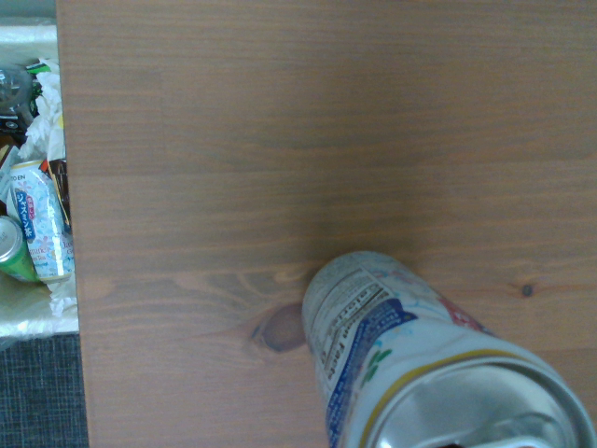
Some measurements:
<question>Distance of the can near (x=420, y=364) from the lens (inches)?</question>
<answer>5.5 inches</answer>
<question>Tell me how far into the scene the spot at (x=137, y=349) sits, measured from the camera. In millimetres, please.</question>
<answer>258 millimetres</answer>
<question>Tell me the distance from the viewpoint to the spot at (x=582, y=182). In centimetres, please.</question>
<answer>27.0 centimetres</answer>
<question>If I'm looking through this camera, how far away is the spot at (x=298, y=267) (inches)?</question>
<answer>10.3 inches</answer>
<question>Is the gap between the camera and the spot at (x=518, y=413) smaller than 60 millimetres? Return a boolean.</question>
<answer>false</answer>
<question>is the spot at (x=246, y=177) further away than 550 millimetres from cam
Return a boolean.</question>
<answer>false</answer>
